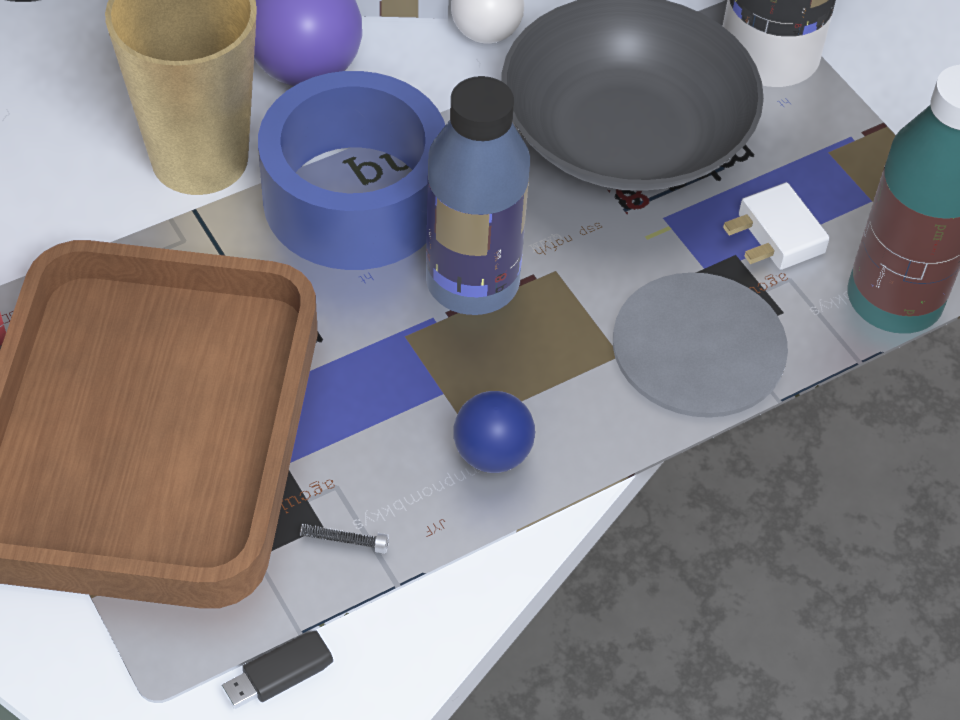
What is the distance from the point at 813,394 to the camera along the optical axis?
204.1 cm

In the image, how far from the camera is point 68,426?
0.91 metres

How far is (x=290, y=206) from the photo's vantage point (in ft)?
3.13

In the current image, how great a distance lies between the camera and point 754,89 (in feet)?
3.34

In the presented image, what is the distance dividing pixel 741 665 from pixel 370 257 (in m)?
0.99

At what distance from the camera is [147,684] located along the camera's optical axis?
0.83 metres

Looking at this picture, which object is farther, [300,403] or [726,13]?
[726,13]

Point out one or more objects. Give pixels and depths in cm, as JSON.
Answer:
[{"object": "charger", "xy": [779, 227], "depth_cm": 98.7}]

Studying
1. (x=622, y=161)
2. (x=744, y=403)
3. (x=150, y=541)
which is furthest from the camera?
(x=622, y=161)

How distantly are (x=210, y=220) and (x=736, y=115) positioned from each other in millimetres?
296

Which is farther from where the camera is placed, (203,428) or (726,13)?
(726,13)

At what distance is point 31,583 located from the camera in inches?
33.72

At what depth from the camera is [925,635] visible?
186.9 cm

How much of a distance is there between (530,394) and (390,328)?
0.08m

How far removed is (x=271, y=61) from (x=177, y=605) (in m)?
0.33

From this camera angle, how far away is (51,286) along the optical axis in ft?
3.13

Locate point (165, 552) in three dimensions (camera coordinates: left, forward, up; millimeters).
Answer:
(148, 870, -91)

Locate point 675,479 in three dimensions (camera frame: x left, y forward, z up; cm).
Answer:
(-20.9, 196.9, -12.7)
